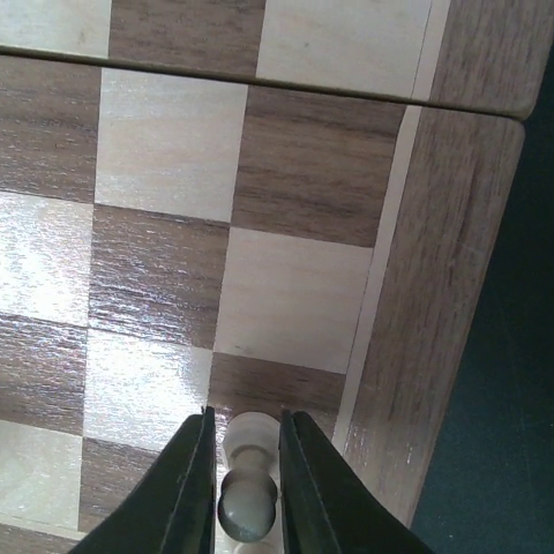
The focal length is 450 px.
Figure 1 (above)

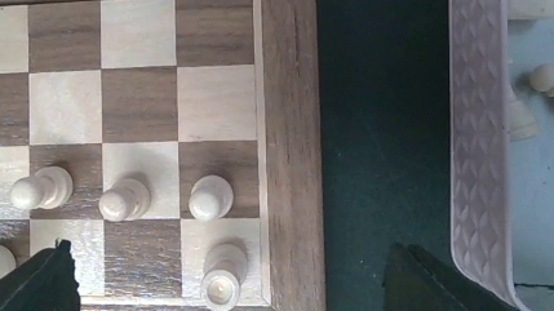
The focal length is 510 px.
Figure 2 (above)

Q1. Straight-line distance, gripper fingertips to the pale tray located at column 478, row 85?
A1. 13.2 cm

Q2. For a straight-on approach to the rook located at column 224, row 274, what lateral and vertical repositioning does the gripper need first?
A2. 0.1 cm to the left, 5.0 cm down

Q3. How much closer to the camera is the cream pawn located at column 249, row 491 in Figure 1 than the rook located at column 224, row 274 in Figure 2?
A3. 7.7 cm

